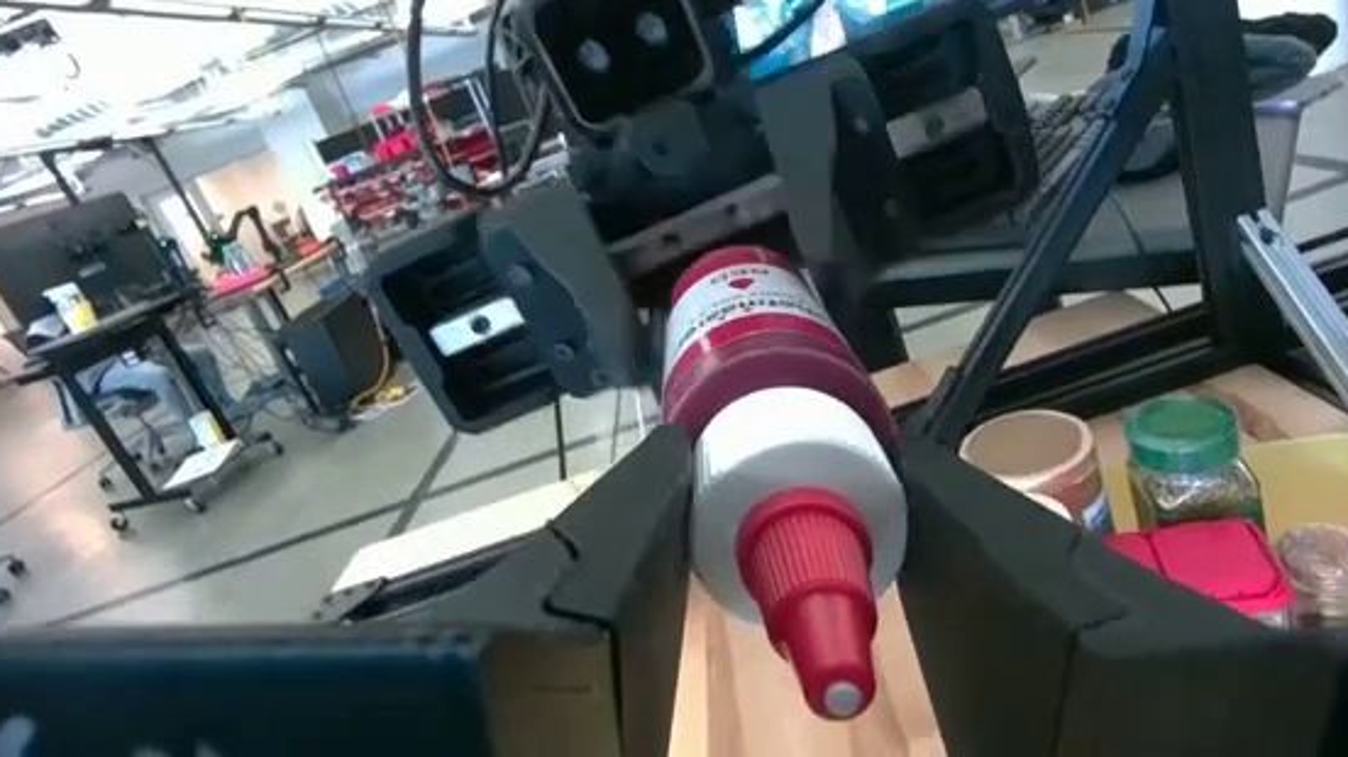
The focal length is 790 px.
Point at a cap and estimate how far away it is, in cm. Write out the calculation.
Location: (804, 548)
Opposite edges: (761, 608), (873, 600)
Apparent size = sqrt((873 - 761)**2 + (608 - 600)**2) = 112 px
Physical size ~ 1.2 cm
Depth = focal length * physical size / apparent size = 790 * 1.2 / 112 = 8.5 cm
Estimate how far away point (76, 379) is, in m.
3.568
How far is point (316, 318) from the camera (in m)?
3.907
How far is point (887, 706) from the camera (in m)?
0.391
